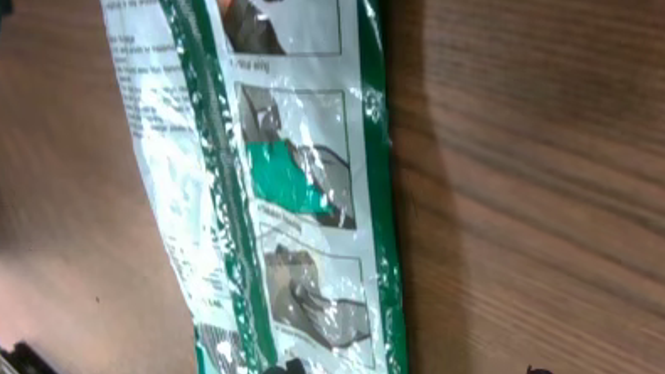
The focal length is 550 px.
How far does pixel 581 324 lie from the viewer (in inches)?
5.26

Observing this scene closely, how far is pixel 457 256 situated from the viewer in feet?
0.509

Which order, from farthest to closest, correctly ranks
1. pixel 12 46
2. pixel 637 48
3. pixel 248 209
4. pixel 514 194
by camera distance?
pixel 12 46, pixel 248 209, pixel 514 194, pixel 637 48

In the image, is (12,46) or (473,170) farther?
(12,46)

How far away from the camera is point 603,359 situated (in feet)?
0.433

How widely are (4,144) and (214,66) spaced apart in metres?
0.275

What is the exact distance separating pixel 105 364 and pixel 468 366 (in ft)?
1.085

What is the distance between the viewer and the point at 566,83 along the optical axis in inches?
4.61

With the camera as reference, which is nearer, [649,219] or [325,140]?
[649,219]

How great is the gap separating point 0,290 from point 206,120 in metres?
0.454

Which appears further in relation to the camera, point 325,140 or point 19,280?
point 19,280

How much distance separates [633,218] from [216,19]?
12.9 cm

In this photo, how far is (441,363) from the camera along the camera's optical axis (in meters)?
0.173

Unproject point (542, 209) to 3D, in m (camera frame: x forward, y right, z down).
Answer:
(0.131, 0.053, 0.006)

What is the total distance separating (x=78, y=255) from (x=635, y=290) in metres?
0.341

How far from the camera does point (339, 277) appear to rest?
16.4 centimetres

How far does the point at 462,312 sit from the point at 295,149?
6.9cm

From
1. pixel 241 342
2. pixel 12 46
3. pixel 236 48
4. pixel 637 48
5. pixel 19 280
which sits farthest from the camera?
pixel 19 280

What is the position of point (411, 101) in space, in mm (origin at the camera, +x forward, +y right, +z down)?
(148, 22, -23)

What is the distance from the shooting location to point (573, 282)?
0.131 meters

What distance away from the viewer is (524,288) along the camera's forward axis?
0.142 metres

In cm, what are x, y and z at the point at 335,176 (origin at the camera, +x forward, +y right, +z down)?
(15.2, 0.1, -0.3)

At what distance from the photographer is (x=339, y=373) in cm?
18.4
